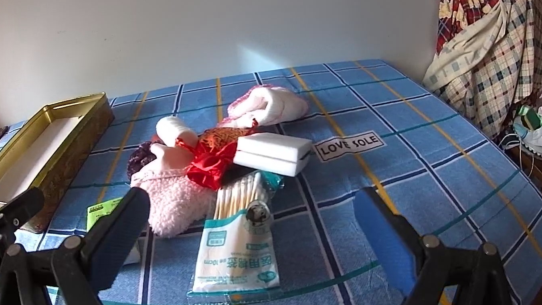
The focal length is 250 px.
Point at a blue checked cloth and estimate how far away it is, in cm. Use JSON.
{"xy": [441, 173], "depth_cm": 21.9}
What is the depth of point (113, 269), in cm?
6.4
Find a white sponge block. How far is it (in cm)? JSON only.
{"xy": [265, 144], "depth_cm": 21.3}
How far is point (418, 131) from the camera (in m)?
0.292
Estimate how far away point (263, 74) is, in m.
0.496
